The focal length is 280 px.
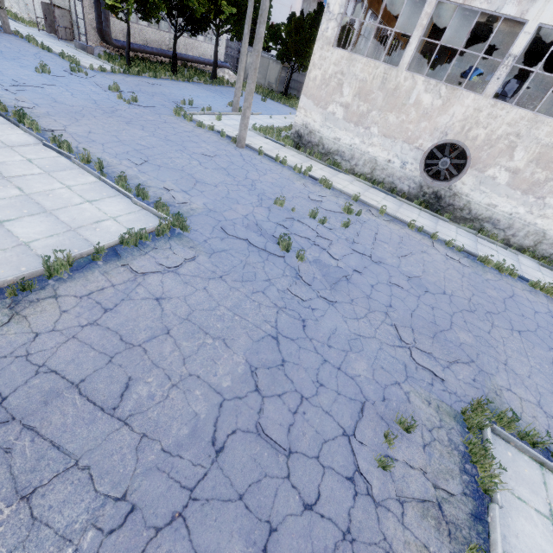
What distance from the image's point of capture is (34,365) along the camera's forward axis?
4.25 m

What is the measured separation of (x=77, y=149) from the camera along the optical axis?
32.8ft

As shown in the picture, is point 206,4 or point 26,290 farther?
point 206,4

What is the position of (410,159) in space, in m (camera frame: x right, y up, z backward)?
(7.31, 6.37, -15.05)

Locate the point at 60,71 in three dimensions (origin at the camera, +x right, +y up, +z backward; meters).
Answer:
(-13.43, 12.78, -17.22)

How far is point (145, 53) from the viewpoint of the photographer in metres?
27.3

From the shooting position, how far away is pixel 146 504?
3410 millimetres

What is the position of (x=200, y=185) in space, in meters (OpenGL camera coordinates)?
(-2.85, 3.43, -10.41)

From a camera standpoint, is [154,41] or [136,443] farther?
[154,41]

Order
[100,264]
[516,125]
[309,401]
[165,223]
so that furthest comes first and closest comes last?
[516,125] > [165,223] > [100,264] > [309,401]

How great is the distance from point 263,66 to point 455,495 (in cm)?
4361

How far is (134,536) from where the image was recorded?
125 inches

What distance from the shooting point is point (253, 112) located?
74.1 feet

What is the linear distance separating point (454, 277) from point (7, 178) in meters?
14.5

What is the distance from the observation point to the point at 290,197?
11.8 metres

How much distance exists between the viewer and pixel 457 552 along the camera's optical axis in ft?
12.7

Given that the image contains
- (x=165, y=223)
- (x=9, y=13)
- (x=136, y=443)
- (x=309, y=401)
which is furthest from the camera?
(x=9, y=13)

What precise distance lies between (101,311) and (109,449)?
99.6 inches

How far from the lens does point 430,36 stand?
84.1 feet

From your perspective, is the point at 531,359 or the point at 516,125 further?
the point at 516,125

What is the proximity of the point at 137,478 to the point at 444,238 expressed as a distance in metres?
13.7

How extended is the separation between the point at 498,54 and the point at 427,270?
27.3 meters

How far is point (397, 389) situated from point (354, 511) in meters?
2.49
